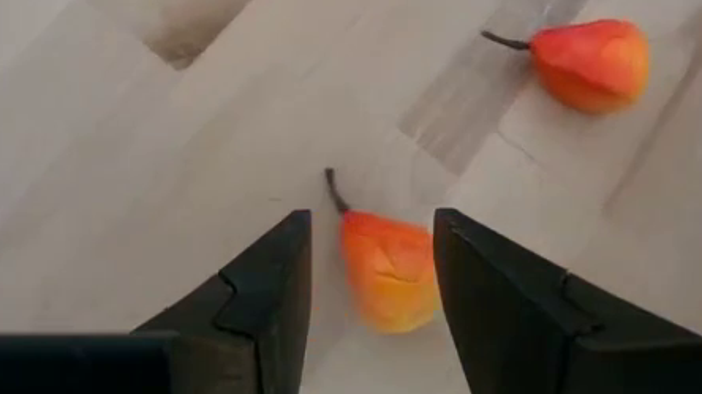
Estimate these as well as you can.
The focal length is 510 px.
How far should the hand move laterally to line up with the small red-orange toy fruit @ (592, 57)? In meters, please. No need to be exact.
right 0.07 m
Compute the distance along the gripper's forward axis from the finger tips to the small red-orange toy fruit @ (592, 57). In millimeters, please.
62 mm
